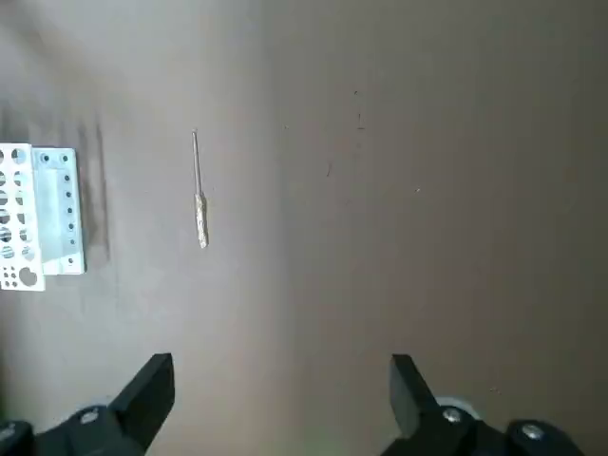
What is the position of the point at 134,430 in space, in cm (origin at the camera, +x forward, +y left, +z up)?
(11.0, 5.2, -6.1)

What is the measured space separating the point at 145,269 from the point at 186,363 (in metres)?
0.185

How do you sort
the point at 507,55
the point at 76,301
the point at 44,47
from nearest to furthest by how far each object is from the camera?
the point at 507,55, the point at 44,47, the point at 76,301

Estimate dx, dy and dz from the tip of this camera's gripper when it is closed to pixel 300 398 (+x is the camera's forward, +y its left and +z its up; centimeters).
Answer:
(49.6, 0.0, -24.6)

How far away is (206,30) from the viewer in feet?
1.870

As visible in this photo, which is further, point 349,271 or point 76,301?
point 76,301

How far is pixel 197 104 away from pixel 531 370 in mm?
703

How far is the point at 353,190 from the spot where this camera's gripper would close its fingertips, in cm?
45.6

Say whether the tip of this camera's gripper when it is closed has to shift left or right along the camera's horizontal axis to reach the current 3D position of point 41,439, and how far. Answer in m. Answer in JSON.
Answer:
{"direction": "left", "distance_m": 0.061}

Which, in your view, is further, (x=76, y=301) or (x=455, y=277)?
(x=76, y=301)

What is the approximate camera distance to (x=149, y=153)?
0.608 m

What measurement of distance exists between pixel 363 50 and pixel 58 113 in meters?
0.511

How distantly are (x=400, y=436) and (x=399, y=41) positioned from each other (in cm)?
65.6

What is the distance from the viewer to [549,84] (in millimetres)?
539

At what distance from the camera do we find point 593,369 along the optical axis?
0.599 metres

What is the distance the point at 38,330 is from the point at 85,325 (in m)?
0.094

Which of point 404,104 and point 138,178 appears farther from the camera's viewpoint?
point 138,178

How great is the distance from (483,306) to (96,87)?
0.728m

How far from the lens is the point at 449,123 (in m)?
0.560

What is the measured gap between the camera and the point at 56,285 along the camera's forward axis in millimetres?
660

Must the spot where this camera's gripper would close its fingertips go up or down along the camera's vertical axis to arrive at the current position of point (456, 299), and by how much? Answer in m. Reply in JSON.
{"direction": "down", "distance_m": 0.060}

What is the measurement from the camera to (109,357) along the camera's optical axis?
0.673 metres

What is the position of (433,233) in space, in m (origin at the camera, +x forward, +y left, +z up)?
(0.587, -0.205, -0.006)

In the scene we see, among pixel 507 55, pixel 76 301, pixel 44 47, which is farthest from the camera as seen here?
pixel 76 301

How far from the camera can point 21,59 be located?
1.978 feet

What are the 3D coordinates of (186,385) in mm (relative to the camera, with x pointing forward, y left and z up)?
(668, 216, -284)

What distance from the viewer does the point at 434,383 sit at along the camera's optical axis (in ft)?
2.054
